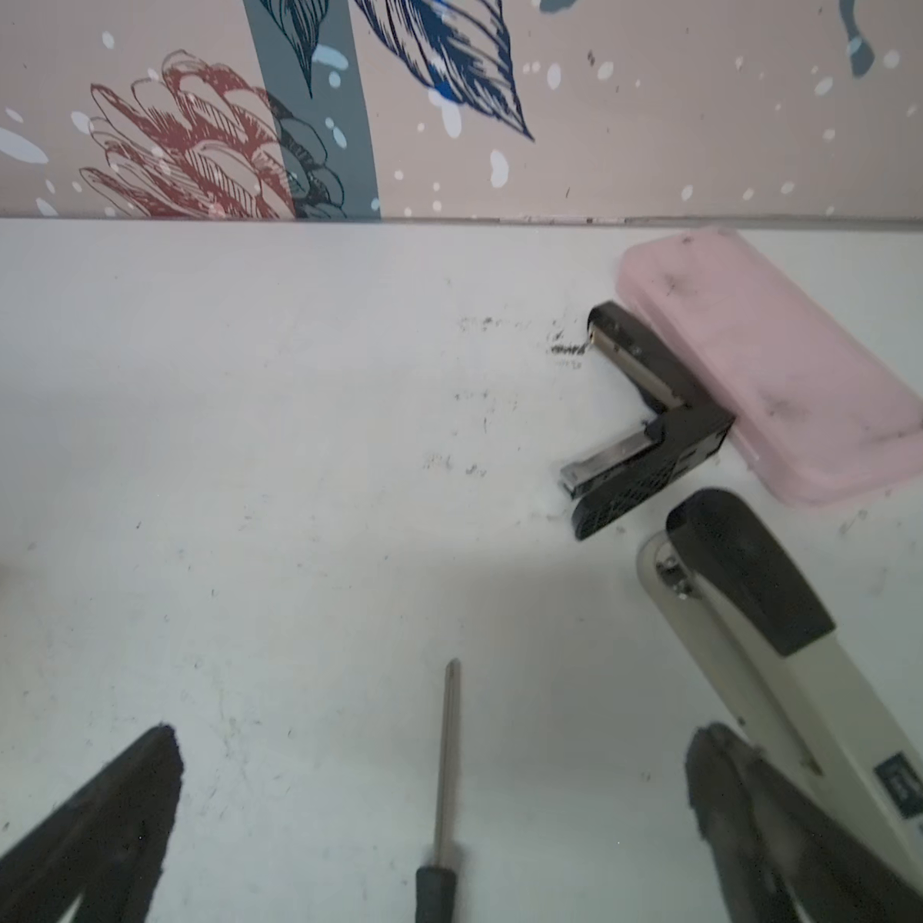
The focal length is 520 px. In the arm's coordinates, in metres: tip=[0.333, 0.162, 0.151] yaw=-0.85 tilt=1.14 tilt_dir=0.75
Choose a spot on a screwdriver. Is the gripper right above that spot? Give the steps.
Screwdriver: at (433, 876)
Going straight down, the gripper lands at: (456, 827)
Gap right in the image ≈ -0.009 m
Gap up in the image ≈ -0.015 m
Image right, in the arm's axes = (cos(yaw), sin(yaw)) = (cos(-0.85), sin(-0.85)) = (0.660, -0.751)
Image up, in the arm's axes = (-sin(yaw), cos(yaw)) = (0.751, 0.660)
Move = gap right * image right + gap up * image up = -0.009 * (0.660, -0.751) + (-0.015) * (0.751, 0.660) = (-0.017, -0.003) m
New position = tip + move = (0.333, 0.162) + (-0.017, -0.003) = (0.316, 0.159) m
Length of the move = sqrt((-0.017)^2 + (-0.003)^2) = 0.017 m
Lined up (within 0.02 m)? 0.017 < 0.02, so yes
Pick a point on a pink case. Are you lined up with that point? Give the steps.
Pink case: at (838, 431)
Going straight down, the gripper lands at: (456, 827)
Gap right in the image ≈ 0.200 m
Gap up in the image ≈ 0.150 m
Image right, in the arm's axes = (cos(yaw), sin(yaw)) = (cos(-0.85), sin(-0.85)) = (0.660, -0.751)
Image up, in the arm's axes = (-sin(yaw), cos(yaw)) = (0.751, 0.660)
Move = gap right * image right + gap up * image up = 0.200 * (0.660, -0.751) + 0.150 * (0.751, 0.660) = (0.245, -0.051) m
New position = tip + move = (0.333, 0.162) + (0.245, -0.051) = (0.578, 0.111) m
Length of the move = sqrt(0.245^2 + (-0.051)^2) = 0.250 m
Lined up (within 0.02 m)? 0.250 >= 0.02, so no
